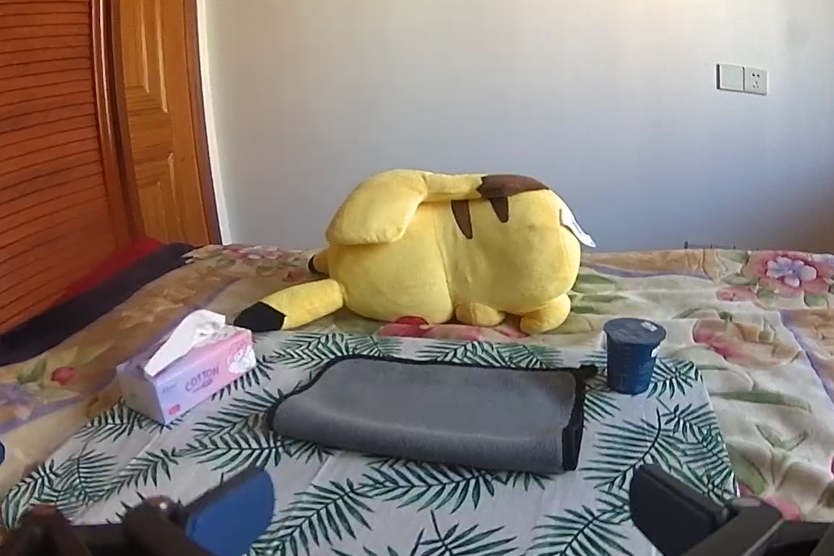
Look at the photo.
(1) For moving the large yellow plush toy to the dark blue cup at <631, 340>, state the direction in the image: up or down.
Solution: Down.
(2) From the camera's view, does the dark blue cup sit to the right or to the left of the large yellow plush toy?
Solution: Right.
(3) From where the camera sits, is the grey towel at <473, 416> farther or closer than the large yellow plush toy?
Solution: Closer.
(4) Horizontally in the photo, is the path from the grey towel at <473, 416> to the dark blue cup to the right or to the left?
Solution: Right.
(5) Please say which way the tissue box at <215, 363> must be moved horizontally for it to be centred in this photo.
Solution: Right.
